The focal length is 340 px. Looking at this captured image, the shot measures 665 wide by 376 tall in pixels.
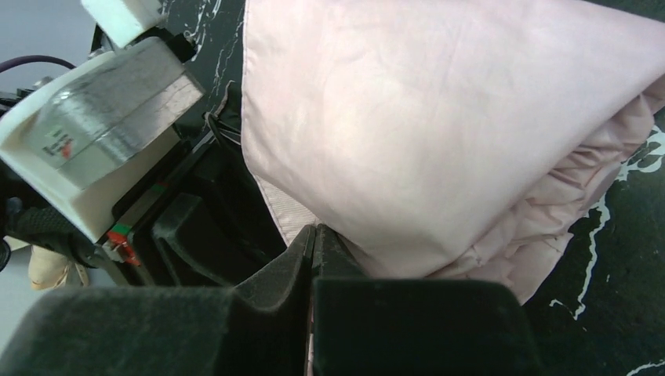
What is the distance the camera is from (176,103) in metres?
0.111

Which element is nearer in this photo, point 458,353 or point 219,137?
point 458,353

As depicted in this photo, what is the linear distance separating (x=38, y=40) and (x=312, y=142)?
0.653 m

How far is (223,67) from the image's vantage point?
12.18 inches

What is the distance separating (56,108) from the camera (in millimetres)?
95

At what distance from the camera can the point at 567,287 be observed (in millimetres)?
133

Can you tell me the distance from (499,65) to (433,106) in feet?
0.072

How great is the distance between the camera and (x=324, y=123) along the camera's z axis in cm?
11.9

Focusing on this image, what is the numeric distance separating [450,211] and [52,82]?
12.3 cm

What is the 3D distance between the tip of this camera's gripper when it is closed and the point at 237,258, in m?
0.045

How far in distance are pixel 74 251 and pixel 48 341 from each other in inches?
6.82

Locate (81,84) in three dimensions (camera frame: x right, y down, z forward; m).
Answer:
(-0.069, -0.029, 0.092)

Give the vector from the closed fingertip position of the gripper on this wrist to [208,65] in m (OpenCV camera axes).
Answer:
(-0.112, -0.139, 0.177)

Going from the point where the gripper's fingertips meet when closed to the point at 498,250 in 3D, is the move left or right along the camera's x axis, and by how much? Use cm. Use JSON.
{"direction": "right", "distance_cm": 6.3}

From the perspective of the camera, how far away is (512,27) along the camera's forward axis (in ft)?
0.328

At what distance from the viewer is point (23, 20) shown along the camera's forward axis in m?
0.505

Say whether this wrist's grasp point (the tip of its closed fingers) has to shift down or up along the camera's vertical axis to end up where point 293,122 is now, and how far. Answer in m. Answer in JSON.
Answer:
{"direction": "up", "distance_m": 0.043}

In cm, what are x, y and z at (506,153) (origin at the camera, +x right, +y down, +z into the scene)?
(5.0, -1.1, 9.8)

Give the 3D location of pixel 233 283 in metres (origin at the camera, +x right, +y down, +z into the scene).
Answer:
(-0.047, 0.044, 0.161)

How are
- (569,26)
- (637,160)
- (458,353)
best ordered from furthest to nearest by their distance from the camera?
(637,160) > (569,26) > (458,353)

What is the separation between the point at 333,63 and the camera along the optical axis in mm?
118

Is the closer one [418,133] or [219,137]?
[418,133]

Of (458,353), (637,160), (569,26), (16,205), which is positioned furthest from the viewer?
(16,205)

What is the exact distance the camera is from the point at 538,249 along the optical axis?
0.413 ft

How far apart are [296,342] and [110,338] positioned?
3.9 centimetres

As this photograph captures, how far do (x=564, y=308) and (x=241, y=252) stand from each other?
143 mm

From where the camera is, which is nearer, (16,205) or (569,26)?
(569,26)
